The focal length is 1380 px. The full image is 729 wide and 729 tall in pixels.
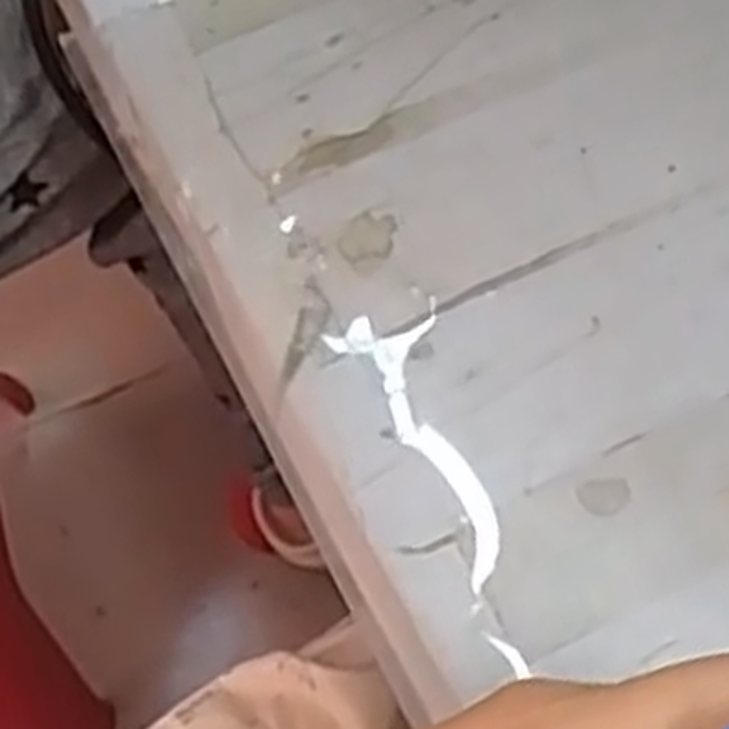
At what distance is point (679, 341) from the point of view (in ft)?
1.246

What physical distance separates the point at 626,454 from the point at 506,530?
38mm

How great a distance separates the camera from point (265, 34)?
456mm

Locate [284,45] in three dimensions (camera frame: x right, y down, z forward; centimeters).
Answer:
(-2.7, -10.6, 45.1)

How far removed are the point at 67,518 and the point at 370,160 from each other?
85.3cm

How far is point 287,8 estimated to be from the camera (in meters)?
0.462

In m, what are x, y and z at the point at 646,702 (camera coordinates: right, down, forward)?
(0.044, 0.052, 0.220)

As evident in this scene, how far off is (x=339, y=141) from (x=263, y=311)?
6.6 centimetres

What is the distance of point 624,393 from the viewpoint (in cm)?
37.2

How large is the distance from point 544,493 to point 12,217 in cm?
39.2

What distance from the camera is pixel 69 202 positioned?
0.700 m

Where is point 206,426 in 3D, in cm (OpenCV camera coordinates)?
(-13.9, 5.3, 124.1)

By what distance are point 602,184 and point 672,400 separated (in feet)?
0.247

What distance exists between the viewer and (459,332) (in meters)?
0.385

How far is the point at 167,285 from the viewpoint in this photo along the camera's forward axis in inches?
30.02

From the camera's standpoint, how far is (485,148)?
41.8 cm

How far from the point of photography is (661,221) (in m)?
0.400
